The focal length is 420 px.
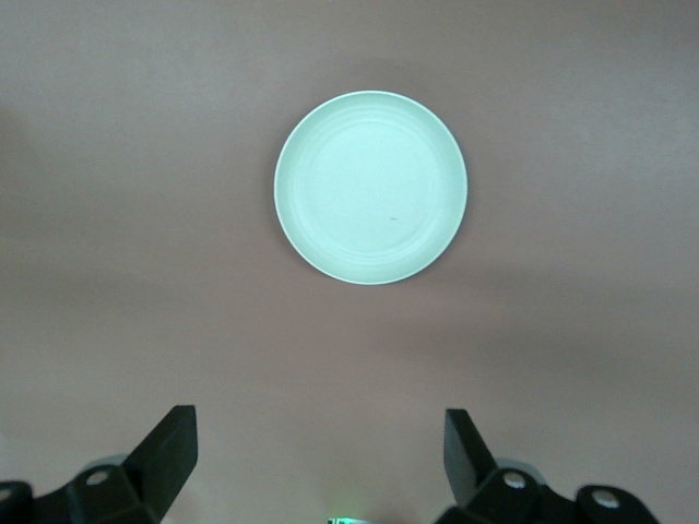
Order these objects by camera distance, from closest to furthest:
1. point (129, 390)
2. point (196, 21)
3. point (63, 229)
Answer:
point (196, 21) → point (63, 229) → point (129, 390)

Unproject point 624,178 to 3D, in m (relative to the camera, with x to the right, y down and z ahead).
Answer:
(0.328, -0.103, 0.506)

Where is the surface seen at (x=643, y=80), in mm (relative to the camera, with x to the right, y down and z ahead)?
(334, -210, 479)

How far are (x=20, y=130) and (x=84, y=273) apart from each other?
0.191 metres

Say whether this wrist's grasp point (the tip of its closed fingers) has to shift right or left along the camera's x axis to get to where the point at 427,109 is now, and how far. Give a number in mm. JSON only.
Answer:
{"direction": "right", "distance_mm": 95}

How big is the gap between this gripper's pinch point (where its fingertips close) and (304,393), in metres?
0.449

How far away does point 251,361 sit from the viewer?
1.914 ft

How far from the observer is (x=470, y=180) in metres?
0.513

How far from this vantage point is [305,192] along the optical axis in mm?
516

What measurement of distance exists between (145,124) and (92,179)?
10.1 centimetres

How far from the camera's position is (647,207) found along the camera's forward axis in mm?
513

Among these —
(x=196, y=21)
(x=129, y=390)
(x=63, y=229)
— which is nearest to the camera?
(x=196, y=21)

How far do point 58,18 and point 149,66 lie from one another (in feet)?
0.371

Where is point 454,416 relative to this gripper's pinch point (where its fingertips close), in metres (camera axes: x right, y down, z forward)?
(0.044, -0.010, -0.026)

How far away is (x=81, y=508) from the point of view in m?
0.096

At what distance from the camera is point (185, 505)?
25.55 inches

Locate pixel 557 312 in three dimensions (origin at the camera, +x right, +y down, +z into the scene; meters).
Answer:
(0.268, 0.064, 0.548)

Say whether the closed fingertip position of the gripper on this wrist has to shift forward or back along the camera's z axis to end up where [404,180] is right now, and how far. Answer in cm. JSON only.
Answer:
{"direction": "forward", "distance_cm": 34.7}

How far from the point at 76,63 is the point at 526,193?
1.844 ft

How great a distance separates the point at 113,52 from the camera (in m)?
0.493

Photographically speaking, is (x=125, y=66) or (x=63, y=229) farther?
(x=63, y=229)

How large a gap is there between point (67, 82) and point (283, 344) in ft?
1.372

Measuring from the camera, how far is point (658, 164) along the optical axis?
1.641ft

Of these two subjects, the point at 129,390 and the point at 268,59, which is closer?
the point at 268,59

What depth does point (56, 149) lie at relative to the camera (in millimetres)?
523

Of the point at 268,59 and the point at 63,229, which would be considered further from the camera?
the point at 63,229

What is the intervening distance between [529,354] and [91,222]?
602 mm
